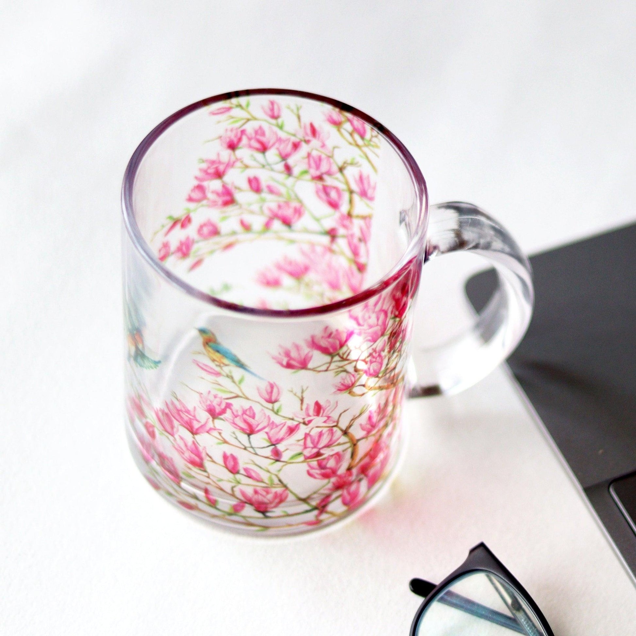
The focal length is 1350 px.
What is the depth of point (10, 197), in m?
0.467
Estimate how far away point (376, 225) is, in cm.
39.7
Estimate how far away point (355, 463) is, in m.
0.387
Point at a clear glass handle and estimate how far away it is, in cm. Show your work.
Location: (494, 314)
Edge pixels: (462, 388), (485, 213)
Size in pixels = √((485 − 462)² + (388 − 213)²) = 177 px
Physical size ≈ 5.3 cm
Depth = focal length × physical size ÷ size in pixels = 1350 × 5.3 ÷ 177 = 40.4 cm
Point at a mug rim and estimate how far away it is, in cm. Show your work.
Location: (259, 312)
Edge pixels: (121, 195), (424, 225)
Size in pixels = √((424 − 121)² + (225 − 195)²) = 304 px
Physical size ≈ 7.7 cm
Depth = focal length × physical size ÷ size in pixels = 1350 × 7.7 ÷ 304 = 34.2 cm
